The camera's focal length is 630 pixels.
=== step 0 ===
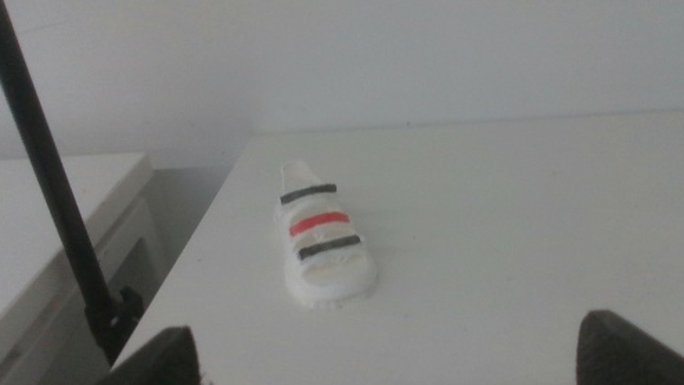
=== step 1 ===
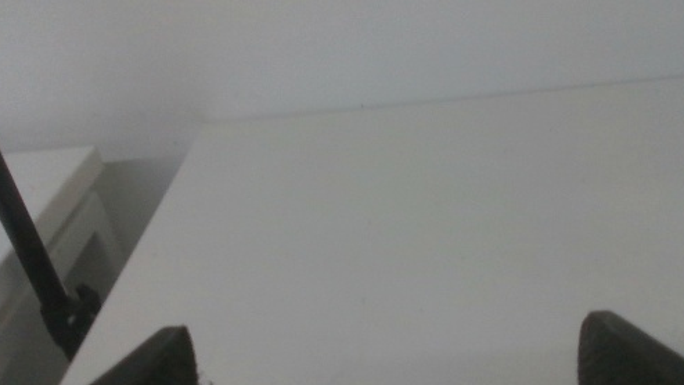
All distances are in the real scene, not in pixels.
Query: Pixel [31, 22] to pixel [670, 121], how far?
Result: around 592 mm
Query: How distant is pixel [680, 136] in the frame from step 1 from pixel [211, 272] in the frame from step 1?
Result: around 388 mm
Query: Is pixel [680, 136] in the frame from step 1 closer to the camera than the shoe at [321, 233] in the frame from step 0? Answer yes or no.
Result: no
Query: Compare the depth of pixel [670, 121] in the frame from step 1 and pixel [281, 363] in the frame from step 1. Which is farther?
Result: pixel [670, 121] in the frame from step 1
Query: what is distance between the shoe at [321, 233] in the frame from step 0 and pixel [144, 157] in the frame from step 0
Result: around 318 mm
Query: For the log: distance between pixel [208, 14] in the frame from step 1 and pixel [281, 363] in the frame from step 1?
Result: around 376 mm
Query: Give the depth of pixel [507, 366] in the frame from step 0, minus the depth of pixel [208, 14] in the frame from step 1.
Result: -271 mm
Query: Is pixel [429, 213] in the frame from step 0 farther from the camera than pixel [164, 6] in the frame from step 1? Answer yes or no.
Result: no
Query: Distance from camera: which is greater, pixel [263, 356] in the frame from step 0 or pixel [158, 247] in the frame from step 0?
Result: pixel [158, 247] in the frame from step 0
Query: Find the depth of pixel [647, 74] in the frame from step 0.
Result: around 589 mm
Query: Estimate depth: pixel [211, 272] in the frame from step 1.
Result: around 436 mm
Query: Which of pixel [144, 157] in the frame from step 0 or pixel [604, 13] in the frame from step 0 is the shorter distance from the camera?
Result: pixel [604, 13] in the frame from step 0
